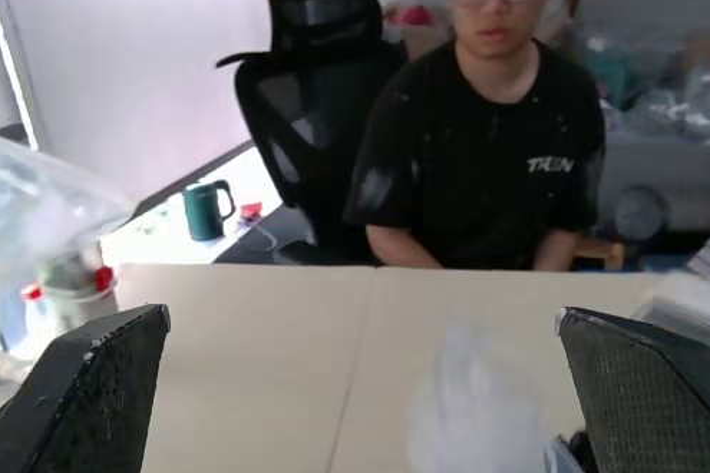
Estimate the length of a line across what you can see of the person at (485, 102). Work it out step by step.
Actual span ≈ 36.6 cm
Endpoints: (376, 100), (598, 105)
Span in the image = sqrt((598 - 376)^2 + (105 - 100)^2) = 222 px
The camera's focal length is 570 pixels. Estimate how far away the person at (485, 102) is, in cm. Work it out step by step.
Distance from the camera = focal length * actual span / span in the image = 570 * 36.6 / 222 = 94.0 cm
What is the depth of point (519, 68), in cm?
87.8
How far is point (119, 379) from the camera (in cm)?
7.8
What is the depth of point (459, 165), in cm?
93.7
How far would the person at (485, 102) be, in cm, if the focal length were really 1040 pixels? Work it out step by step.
Distance from the camera = focal length * actual span / span in the image = 1040 * 36.6 / 222 = 171.5 cm
